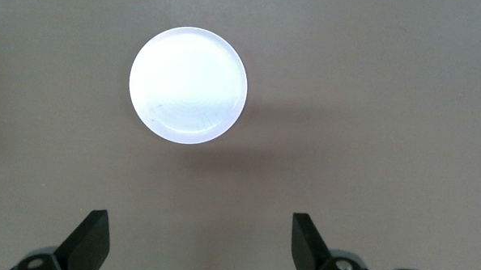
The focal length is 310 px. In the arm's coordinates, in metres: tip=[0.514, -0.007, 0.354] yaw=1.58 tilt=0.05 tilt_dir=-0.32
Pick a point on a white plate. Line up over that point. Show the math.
White plate: at (188, 85)
Going straight down, the gripper lands at: (218, 108)
Error right in the picture ≈ -0.048 m
Error up in the picture ≈ 0.038 m
Picture right, in the arm's axes = (cos(yaw), sin(yaw)) = (cos(1.58), sin(1.58)) = (-0.009, 1.000)
Picture up, in the arm's axes = (-sin(yaw), cos(yaw)) = (-1.000, -0.009)
Move = error right * picture right + error up * picture up = -0.048 * (-0.009, 1.000) + 0.038 * (-1.000, -0.009) = (-0.038, -0.048) m
New position = tip + move = (0.514, -0.007) + (-0.038, -0.048) = (0.476, -0.055) m
Length of the move = sqrt((-0.038)^2 + (-0.048)^2) = 0.061 m
Lined up before the move (within 0.02 m)? 0.061 >= 0.02, so no
